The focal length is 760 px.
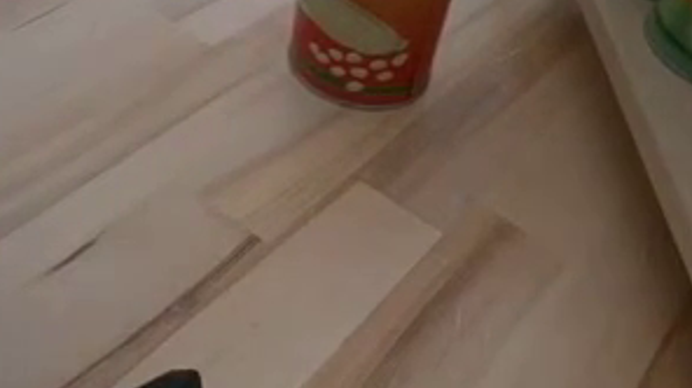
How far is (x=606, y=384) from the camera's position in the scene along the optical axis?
265 millimetres

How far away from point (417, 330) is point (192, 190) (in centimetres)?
10.2

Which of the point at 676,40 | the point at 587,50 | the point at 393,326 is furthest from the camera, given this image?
the point at 587,50

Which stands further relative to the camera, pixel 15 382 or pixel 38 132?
pixel 38 132

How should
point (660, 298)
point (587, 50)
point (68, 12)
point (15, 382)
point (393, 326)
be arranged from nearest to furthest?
1. point (15, 382)
2. point (393, 326)
3. point (660, 298)
4. point (68, 12)
5. point (587, 50)

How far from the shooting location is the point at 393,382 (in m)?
0.253

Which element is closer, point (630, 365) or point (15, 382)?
point (15, 382)

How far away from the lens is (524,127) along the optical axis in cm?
35.6

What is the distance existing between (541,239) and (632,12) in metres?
0.122

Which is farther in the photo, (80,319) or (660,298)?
(660,298)

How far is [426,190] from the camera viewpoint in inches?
12.53

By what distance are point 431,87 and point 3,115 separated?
182 mm

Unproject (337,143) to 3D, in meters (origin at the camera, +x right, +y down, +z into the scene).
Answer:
(-0.003, -0.021, 0.329)

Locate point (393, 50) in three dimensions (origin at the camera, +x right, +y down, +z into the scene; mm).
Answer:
(21, -60, 326)

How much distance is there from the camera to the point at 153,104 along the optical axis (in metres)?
0.327

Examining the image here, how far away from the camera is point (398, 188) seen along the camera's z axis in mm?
316

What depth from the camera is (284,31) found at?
375 millimetres

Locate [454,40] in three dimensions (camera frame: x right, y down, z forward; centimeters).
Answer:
(5.6, -7.8, 39.4)

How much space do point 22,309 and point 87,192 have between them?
5.4cm

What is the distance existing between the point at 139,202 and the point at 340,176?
0.260 ft

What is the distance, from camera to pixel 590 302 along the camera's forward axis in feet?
0.950

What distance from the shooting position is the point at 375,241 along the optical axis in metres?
0.295

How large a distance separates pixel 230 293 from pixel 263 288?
12 mm
